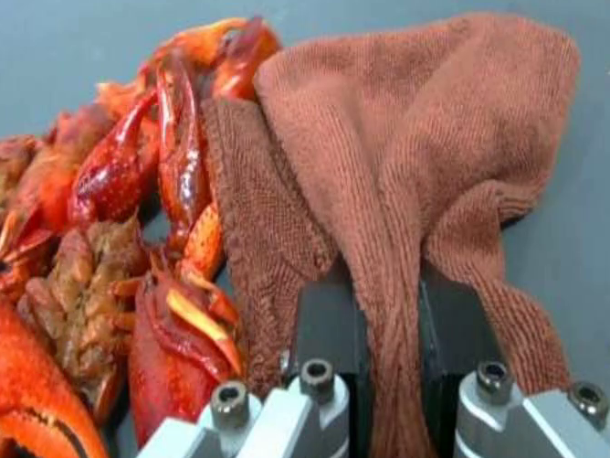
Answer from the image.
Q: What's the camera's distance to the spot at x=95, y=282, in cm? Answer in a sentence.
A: Measured from the camera, the spot at x=95, y=282 is 14.9 centimetres away.
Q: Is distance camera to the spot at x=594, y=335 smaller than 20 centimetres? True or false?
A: true
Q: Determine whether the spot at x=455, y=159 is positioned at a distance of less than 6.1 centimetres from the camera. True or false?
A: false
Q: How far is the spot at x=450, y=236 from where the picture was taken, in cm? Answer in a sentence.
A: From the lens, the spot at x=450, y=236 is about 12.6 centimetres away.
